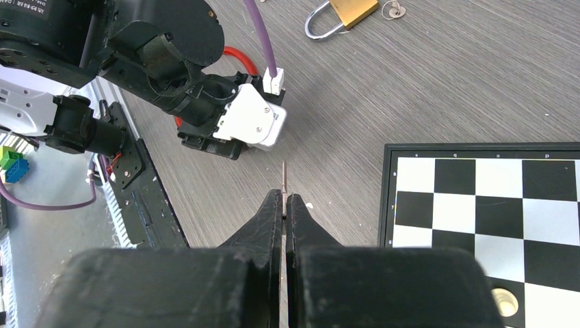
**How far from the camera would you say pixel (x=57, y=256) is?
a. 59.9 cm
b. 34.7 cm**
a

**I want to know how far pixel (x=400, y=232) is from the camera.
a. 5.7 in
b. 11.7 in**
b

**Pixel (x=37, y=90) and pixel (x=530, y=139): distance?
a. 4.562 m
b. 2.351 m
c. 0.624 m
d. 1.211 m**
c

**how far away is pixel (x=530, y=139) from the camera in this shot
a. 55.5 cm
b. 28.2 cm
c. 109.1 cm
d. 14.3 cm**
b

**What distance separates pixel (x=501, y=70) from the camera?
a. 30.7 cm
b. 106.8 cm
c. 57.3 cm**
a

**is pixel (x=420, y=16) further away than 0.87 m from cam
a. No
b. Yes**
a

